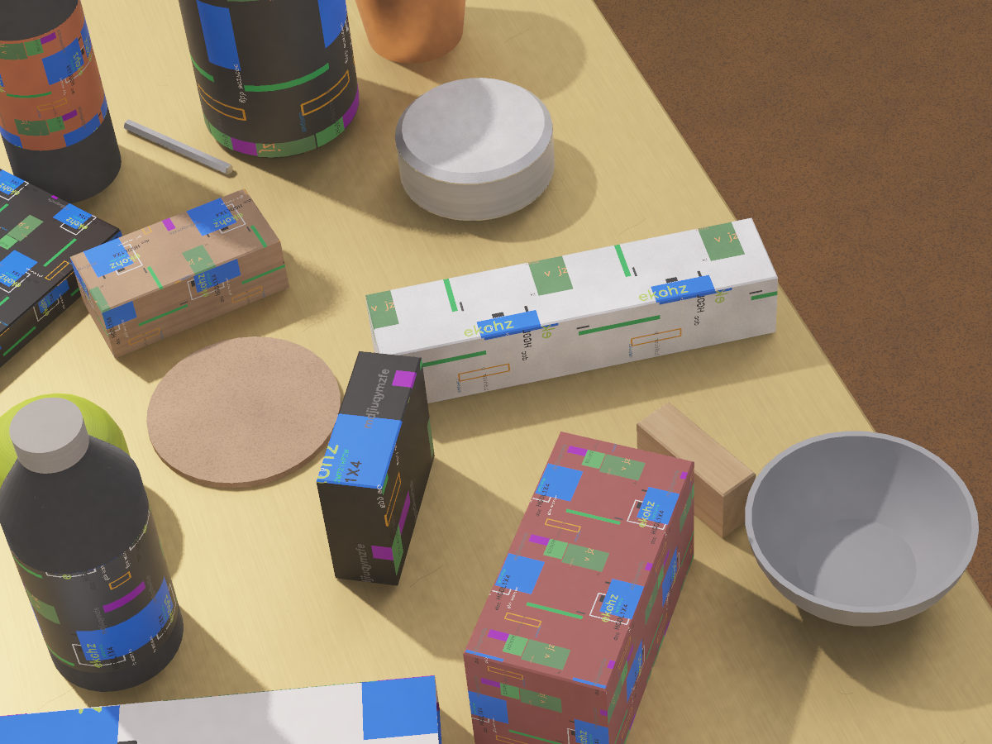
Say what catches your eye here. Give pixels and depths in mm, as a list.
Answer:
- bottle (88, 551): 893 mm

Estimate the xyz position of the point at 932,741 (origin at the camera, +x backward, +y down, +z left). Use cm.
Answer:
(-92.0, 15.8, -18.7)

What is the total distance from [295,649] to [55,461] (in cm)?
16.1

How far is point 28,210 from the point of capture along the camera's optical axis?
45.51 inches

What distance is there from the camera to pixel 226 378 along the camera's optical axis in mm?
1085

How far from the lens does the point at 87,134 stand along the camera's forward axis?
116.1 centimetres

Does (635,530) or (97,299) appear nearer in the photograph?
(635,530)

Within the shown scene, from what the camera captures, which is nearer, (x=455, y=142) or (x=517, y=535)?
(x=517, y=535)

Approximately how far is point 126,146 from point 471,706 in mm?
452

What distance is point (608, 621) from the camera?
88.8 cm

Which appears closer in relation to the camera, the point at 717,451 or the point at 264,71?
the point at 717,451

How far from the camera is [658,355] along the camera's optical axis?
1079 mm

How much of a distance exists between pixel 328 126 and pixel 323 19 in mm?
70

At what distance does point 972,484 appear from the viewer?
211.9 centimetres

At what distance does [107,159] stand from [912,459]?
47.8 centimetres

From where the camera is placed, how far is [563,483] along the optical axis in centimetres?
93.9

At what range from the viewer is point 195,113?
1.231m

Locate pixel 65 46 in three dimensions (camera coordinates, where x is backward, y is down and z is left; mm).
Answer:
(-1118, -169, 224)
